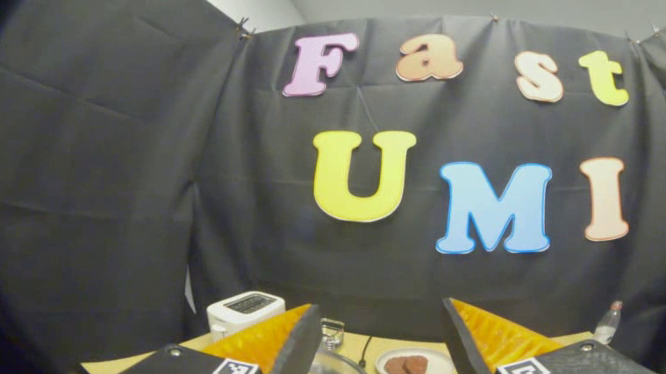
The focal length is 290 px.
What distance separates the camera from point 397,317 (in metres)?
0.800

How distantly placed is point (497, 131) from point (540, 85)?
298mm

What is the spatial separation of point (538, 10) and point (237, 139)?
104.81 inches

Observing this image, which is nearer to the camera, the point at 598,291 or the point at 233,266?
the point at 598,291

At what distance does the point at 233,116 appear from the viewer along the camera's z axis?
44.43 inches

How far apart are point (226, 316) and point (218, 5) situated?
214.7 centimetres

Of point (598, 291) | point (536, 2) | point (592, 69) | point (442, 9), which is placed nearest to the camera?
point (598, 291)

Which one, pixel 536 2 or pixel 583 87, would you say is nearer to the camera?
pixel 583 87

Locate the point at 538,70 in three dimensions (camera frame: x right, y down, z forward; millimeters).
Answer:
(746, -492, 748)

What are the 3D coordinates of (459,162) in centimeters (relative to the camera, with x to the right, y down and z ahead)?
(39.2, -8.5, 80.8)

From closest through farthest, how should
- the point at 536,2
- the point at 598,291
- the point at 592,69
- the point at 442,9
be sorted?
the point at 598,291
the point at 592,69
the point at 536,2
the point at 442,9

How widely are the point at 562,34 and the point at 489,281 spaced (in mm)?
1197

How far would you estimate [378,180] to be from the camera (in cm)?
88.2

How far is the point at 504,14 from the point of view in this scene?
1.716 meters

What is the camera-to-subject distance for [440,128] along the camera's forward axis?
0.842 m

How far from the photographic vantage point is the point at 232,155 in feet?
3.559

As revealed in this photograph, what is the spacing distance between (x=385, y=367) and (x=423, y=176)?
65.4cm

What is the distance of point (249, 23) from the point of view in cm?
136.4

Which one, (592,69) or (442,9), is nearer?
(592,69)

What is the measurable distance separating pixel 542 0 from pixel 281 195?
2645mm

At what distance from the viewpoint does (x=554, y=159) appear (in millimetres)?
701

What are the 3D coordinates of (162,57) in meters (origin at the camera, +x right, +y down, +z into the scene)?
(-0.741, -0.571, 0.884)

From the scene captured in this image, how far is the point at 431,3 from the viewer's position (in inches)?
75.61
